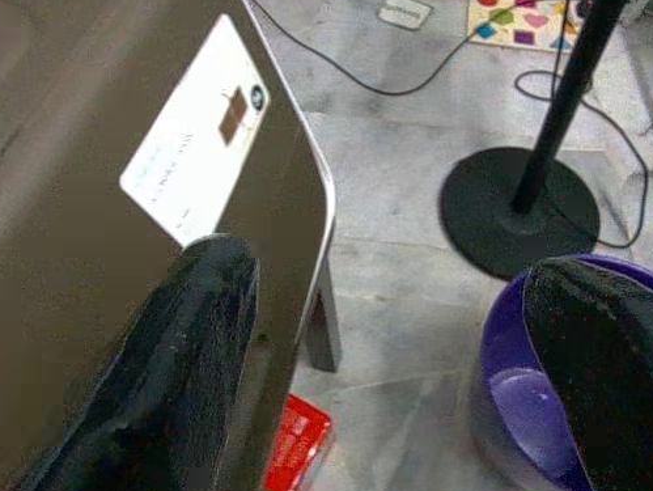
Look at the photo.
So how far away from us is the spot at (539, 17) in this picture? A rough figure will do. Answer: 124 centimeters.
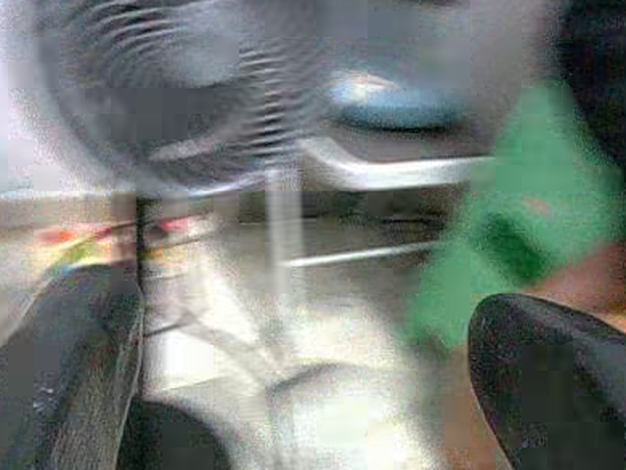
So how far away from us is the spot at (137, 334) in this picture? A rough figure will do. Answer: 9 centimeters.
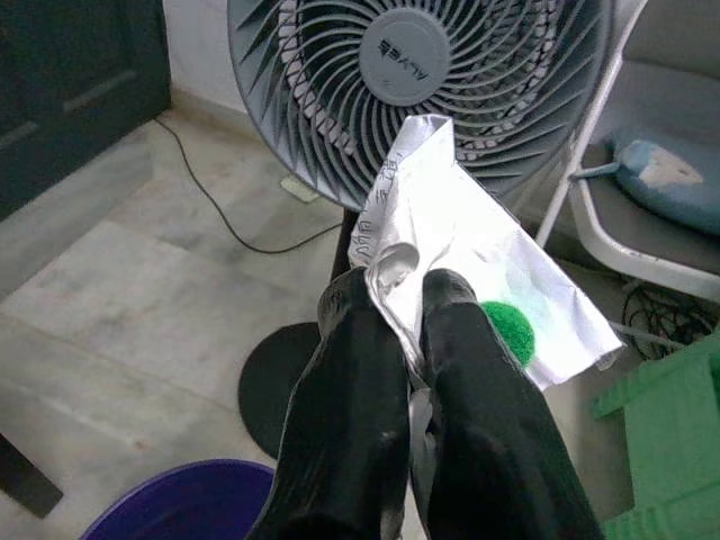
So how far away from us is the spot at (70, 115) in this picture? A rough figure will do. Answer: 103 centimeters.
